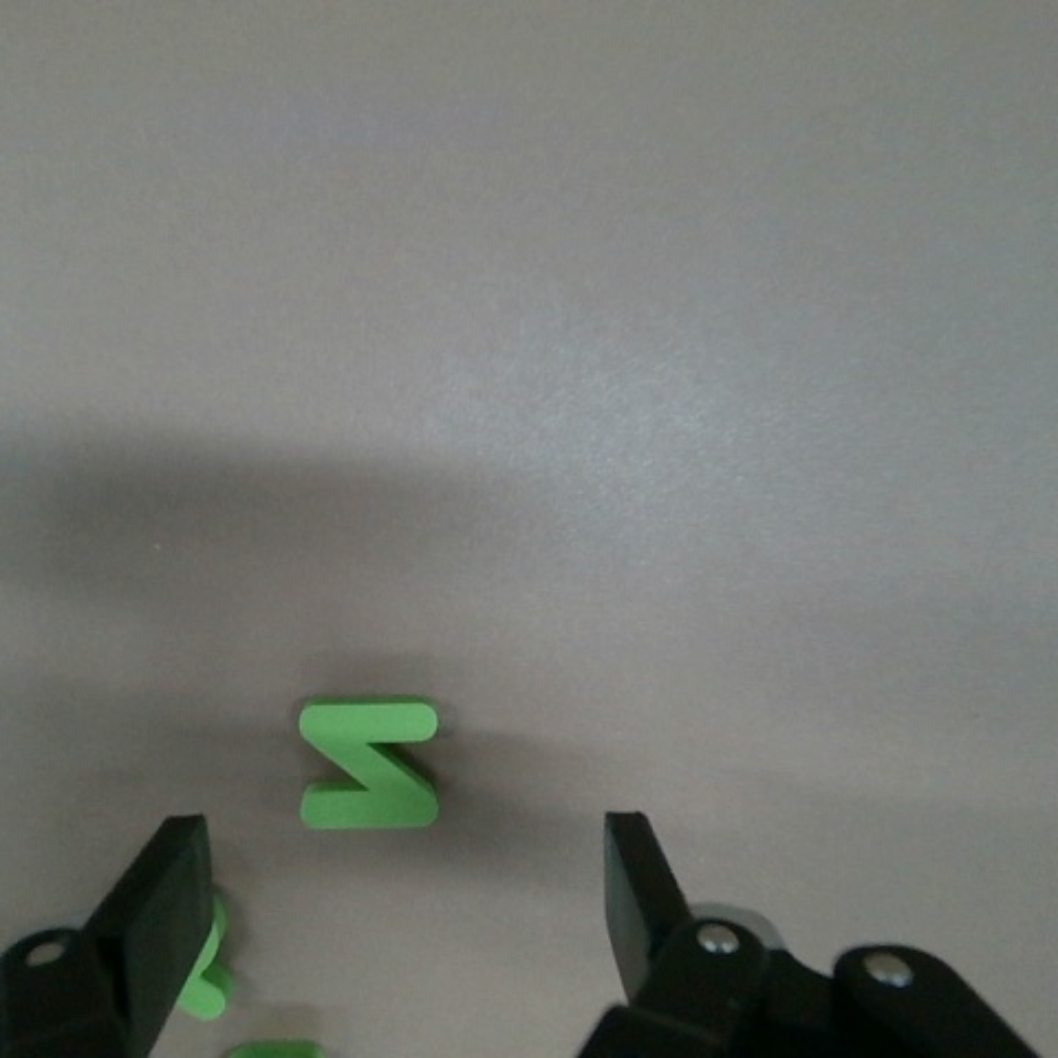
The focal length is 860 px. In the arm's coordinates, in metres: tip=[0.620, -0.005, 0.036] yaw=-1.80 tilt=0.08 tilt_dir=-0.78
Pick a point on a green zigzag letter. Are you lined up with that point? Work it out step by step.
Green zigzag letter: pixel (369, 763)
Where the gripper would land: (409, 783)
Gap right in the image ≈ -0.009 m
Gap up in the image ≈ 0.005 m
Image right, in the arm's axes = (cos(yaw), sin(yaw)) = (cos(-1.80), sin(-1.80)) = (-0.227, -0.974)
Image up, in the arm's axes = (-sin(yaw), cos(yaw)) = (0.974, -0.227)
Move = gap right * image right + gap up * image up = -0.009 * (-0.227, -0.974) + 0.005 * (0.974, -0.227) = (0.007, 0.008) m
New position = tip + move = (0.620, -0.005) + (0.007, 0.008) = (0.627, 0.003) m
Length of the move = sqrt(0.007^2 + 0.008^2) = 0.011 m
Lined up (within 0.02 m)? 0.011 < 0.02, so yes
